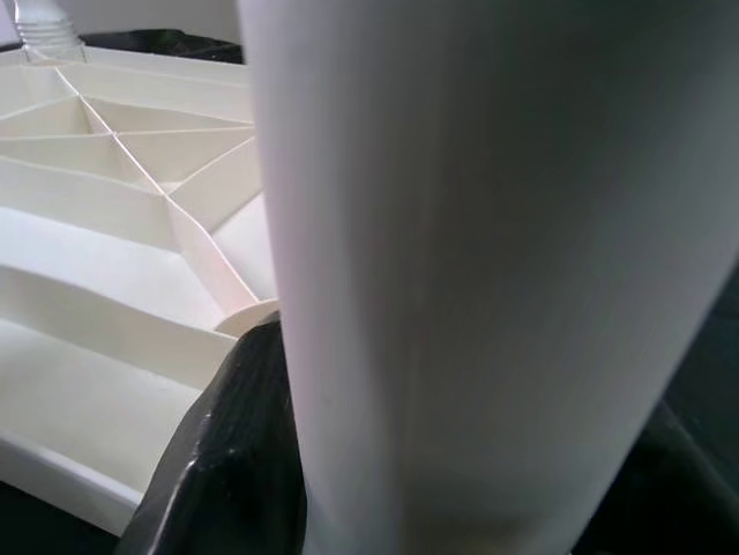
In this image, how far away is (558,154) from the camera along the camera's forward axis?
0.140 ft

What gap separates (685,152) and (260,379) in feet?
0.176

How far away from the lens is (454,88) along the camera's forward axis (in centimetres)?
4.0

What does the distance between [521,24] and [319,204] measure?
2.4 centimetres

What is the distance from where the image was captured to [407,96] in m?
0.041

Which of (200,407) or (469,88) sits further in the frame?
(200,407)

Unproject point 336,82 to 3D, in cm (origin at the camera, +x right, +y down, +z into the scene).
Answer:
(-0.3, -1.7, 4.2)

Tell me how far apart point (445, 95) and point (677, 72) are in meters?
0.020

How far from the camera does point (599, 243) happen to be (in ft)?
0.156

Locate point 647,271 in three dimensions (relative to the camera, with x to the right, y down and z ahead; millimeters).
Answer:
(30, 0, 50)

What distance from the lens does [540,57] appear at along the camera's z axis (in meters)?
0.039

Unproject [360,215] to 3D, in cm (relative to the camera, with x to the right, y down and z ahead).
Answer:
(-0.1, -0.6, 4.7)

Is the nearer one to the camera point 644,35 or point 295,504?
point 644,35

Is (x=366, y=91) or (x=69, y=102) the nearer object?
(x=366, y=91)

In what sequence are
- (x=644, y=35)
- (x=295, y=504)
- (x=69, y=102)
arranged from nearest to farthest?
1. (x=644, y=35)
2. (x=295, y=504)
3. (x=69, y=102)

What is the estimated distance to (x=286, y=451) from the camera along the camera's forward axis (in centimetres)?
5.9

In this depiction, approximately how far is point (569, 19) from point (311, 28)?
0.86 inches

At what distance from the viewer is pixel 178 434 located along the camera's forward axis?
0.061 metres

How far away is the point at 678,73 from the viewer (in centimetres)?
4.0

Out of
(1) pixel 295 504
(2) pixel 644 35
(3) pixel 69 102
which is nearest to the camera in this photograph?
(2) pixel 644 35

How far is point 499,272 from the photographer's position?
0.158 ft
